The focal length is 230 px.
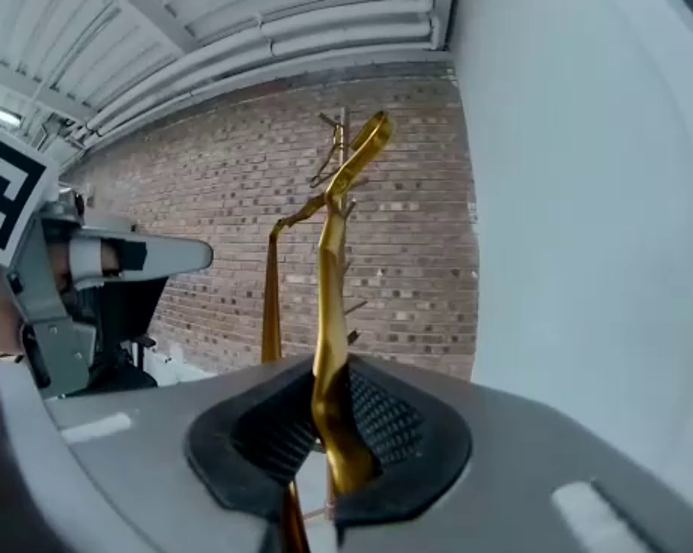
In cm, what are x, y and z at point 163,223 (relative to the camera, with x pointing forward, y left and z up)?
(144.9, 145.0, 38.4)

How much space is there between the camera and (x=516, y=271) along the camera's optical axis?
2.355 ft

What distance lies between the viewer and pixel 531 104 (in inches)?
18.50

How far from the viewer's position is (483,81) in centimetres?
72.9

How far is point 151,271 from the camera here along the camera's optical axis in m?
0.134

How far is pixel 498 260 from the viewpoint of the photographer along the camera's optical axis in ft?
2.831

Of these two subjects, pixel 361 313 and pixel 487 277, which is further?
pixel 361 313

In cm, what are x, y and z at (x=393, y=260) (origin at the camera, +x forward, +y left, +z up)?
(116.2, -24.3, 8.0)

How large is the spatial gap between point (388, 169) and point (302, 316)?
954 mm

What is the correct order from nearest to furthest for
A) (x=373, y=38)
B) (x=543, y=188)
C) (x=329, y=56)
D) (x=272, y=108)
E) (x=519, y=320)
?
(x=543, y=188) → (x=519, y=320) → (x=373, y=38) → (x=329, y=56) → (x=272, y=108)

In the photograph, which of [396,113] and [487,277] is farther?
[396,113]

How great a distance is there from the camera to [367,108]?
1146 mm

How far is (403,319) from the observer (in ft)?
3.820

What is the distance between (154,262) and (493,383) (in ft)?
3.739

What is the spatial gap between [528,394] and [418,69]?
178.3 centimetres

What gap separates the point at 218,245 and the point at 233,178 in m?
0.466

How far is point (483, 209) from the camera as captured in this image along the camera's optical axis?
3.249ft
